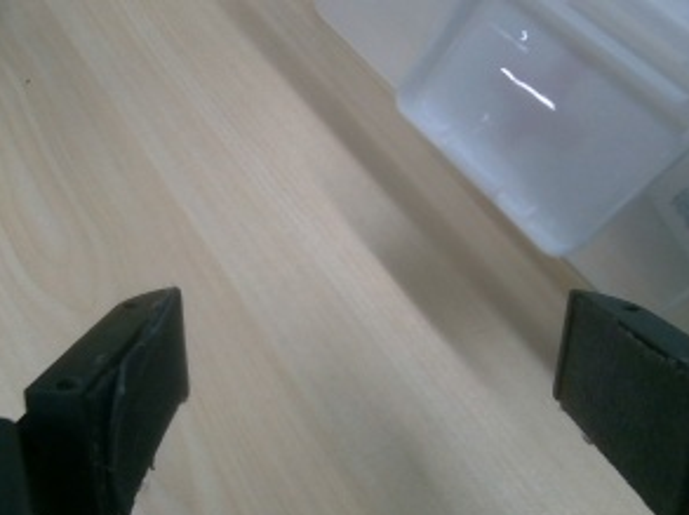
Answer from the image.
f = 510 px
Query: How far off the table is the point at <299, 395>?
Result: Around 0.0 centimeters
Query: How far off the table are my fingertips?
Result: Around 6.5 centimeters
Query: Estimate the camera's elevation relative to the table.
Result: Around 17.0 centimeters
